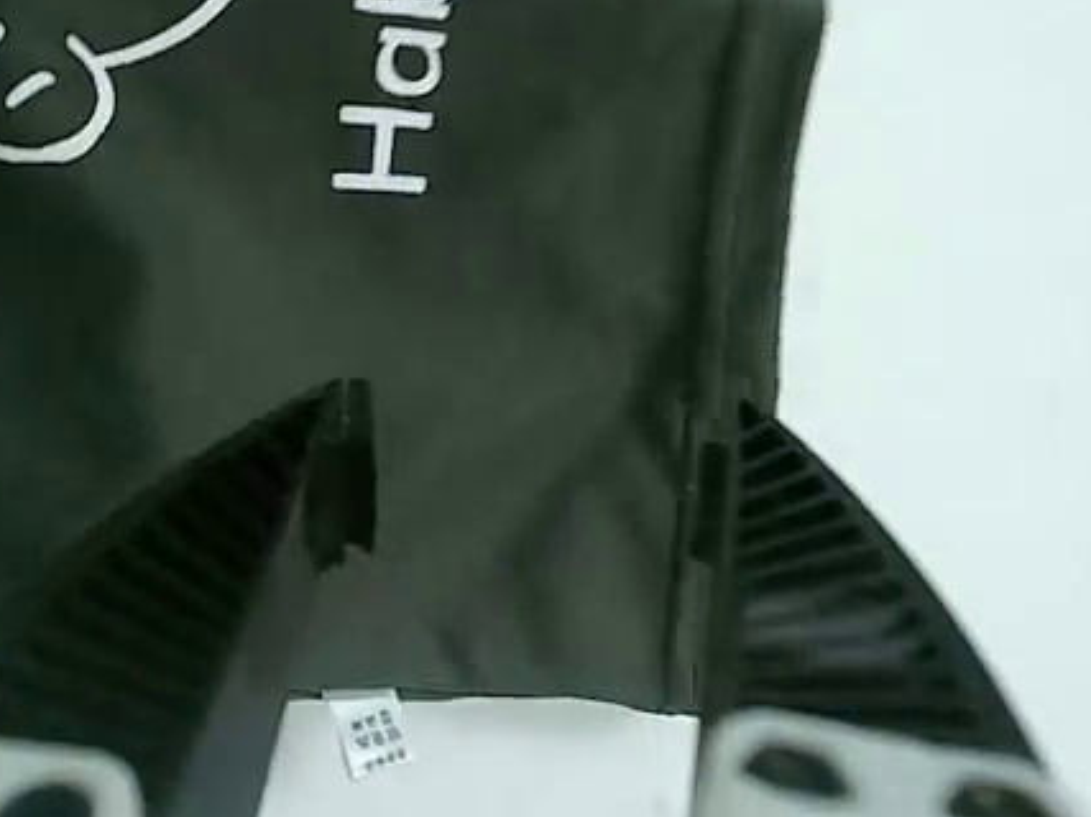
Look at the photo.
A grasp on the small white label at pixel <369, 721> requires a jaw opening of about 0.5 inches.
By my estimate, the small white label at pixel <369, 721> is 8.3 inches from the camera.
